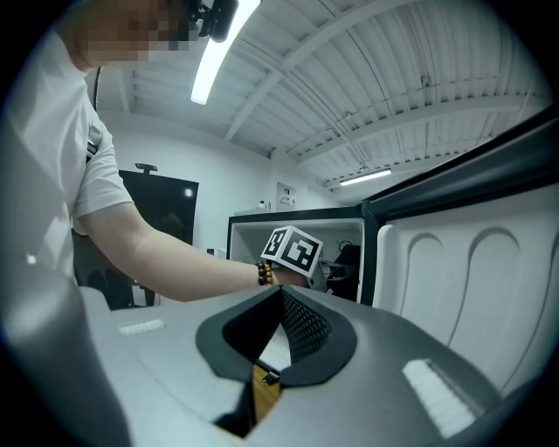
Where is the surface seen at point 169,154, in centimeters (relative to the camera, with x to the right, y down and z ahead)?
(-161.9, -92.3, 139.1)

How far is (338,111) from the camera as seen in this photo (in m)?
1.519

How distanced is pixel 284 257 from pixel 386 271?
0.138 metres

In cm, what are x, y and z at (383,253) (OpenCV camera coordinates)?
(10.2, 3.4, 11.7)

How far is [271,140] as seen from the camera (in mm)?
2310

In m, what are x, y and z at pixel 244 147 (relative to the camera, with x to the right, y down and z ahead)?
(-0.744, -1.363, 2.209)

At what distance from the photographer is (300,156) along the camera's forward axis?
2.786m

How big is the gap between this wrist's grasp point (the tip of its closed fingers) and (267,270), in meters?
0.109

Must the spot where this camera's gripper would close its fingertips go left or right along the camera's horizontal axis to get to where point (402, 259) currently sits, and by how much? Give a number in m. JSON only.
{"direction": "right", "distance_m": 0.126}

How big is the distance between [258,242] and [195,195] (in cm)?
129.2

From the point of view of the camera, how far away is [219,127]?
1.880 m

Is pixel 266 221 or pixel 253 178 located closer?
pixel 266 221

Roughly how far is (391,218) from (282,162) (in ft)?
8.987

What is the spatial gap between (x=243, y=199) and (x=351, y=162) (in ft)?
8.620

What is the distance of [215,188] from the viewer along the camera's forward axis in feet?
6.003

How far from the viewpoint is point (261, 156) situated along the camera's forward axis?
96.30 inches

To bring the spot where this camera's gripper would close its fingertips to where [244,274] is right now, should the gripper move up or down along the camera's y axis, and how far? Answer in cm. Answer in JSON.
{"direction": "down", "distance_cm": 3.3}

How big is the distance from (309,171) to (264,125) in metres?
1.784

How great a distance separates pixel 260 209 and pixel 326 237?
1366 millimetres

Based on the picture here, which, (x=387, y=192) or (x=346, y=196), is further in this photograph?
(x=346, y=196)

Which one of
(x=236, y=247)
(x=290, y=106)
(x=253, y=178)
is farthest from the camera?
(x=253, y=178)

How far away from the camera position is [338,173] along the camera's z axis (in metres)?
3.434

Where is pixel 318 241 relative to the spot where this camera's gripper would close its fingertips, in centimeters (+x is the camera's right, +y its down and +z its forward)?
(6.6, -1.7, 11.6)

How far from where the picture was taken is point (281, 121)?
1850mm

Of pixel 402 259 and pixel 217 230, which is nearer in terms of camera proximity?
pixel 402 259

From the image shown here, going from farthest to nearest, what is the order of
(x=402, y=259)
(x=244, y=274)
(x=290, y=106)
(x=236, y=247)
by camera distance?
(x=290, y=106) > (x=236, y=247) > (x=244, y=274) > (x=402, y=259)

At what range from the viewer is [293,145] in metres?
2.453
